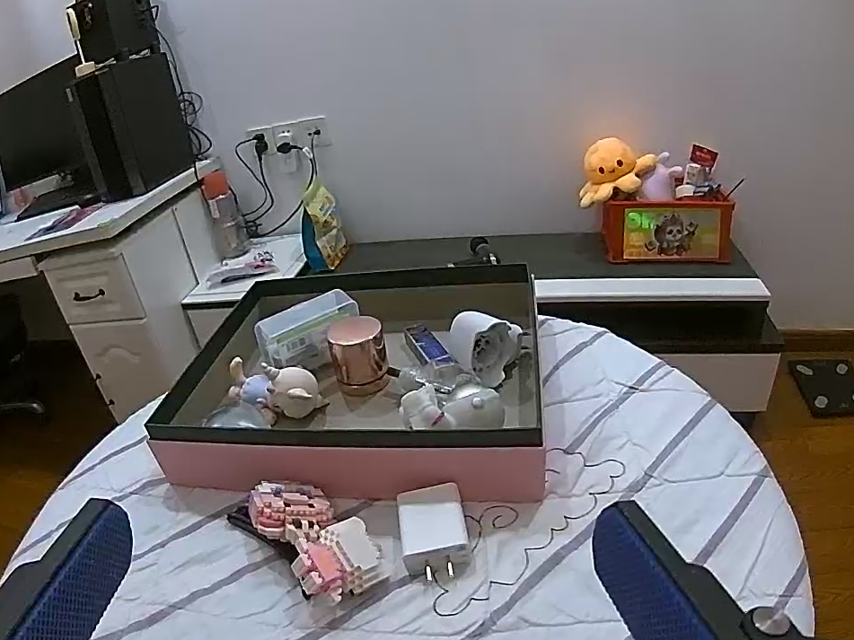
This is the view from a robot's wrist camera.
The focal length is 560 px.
Question: If a gripper is opened to exactly fit the copper cup and then used on the pink box at pixel (352, 466), would the opening be too narrow or too wide?
Answer: too narrow

Question: When resizing the outline of the pink box at pixel (352, 466) to match the copper cup, would a scale factor below 1 be an error?
Answer: no

